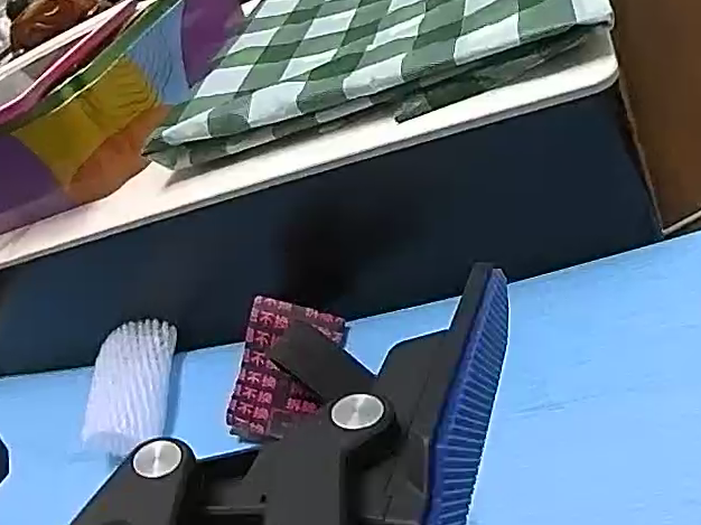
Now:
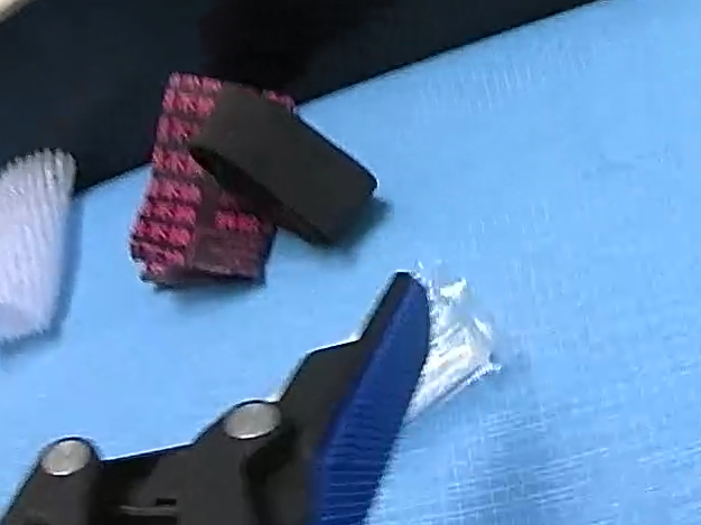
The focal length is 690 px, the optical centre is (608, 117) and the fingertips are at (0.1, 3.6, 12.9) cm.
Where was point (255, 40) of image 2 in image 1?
[313, 258]
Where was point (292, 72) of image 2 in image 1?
[342, 288]
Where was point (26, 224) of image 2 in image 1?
[139, 377]
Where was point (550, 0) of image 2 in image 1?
[534, 262]
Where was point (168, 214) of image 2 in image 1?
[253, 396]
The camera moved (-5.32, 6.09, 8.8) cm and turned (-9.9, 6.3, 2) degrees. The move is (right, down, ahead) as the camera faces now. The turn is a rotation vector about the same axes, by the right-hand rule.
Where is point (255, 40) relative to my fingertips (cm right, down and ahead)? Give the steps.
Same point in image 1: (313, 258)
Lens distortion: too large to triangulate
Depth by eye ≈ 23.7 cm
Right of the camera ≈ -13.4 cm
Down from the camera ≈ -2.9 cm
Offset = (right, down, depth) - fingertips = (-13.4, -2.9, 23.7) - (0.1, 3.6, 12.9) = (-13.5, -6.5, 10.8) cm
Between the fingers? no
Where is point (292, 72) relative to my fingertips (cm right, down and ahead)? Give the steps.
Same point in image 1: (342, 288)
Lens distortion: too large to triangulate
Depth by eye ≈ 24.9 cm
Right of the camera ≈ -12.3 cm
Down from the camera ≈ -1.8 cm
Offset = (right, down, depth) - fingertips = (-12.3, -1.8, 24.9) - (0.1, 3.6, 12.9) = (-12.4, -5.4, 12.0) cm
Between the fingers? no
